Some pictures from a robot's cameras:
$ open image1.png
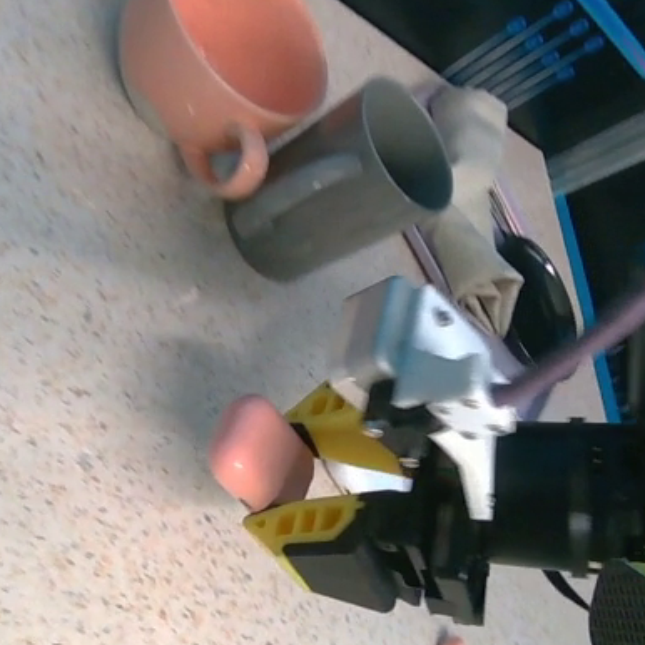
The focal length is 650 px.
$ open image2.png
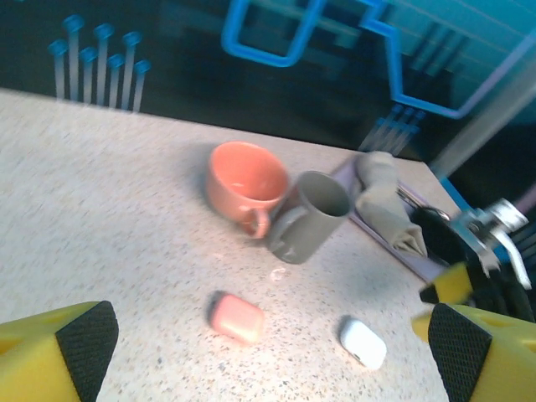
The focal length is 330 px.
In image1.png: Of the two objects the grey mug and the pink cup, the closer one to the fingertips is the grey mug.
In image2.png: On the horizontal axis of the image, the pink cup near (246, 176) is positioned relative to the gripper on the left.
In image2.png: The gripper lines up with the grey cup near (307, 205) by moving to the right.
